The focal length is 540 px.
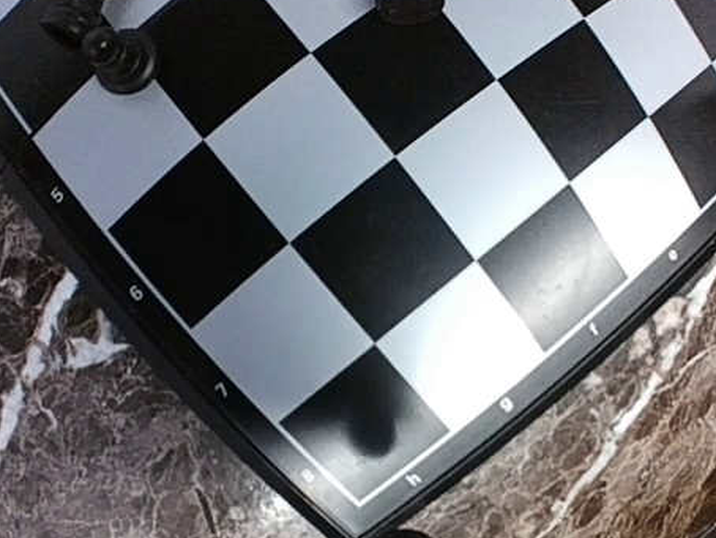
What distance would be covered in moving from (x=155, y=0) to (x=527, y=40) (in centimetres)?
9.1

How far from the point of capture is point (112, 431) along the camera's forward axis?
0.144 metres

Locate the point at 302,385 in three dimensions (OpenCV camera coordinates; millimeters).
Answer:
(-14, 28, 130)

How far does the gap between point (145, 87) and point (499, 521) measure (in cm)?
16.2

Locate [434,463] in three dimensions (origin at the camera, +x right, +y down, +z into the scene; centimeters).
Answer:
(2.0, 5.1, 13.5)

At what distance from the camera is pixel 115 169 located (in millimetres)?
119

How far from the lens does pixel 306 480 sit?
133mm

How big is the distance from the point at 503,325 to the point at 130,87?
4.19 inches

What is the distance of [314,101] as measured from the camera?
0.121m

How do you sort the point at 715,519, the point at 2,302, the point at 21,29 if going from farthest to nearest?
the point at 715,519 → the point at 2,302 → the point at 21,29

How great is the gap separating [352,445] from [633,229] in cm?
9.3

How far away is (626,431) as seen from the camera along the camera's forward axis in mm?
158

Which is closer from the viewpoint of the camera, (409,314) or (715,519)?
(409,314)

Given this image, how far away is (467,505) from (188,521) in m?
0.088

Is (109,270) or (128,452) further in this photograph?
(128,452)

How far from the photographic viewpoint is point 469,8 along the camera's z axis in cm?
12.0

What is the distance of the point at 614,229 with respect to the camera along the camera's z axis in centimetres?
13.1

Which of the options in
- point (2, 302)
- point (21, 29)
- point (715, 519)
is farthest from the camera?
point (715, 519)

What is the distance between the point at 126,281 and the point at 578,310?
0.373 ft

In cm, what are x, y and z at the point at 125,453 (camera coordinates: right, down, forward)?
(-7.0, 5.3, 14.5)

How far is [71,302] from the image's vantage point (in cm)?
13.8

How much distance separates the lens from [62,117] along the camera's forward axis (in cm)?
11.6

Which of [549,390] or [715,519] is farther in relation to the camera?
[715,519]
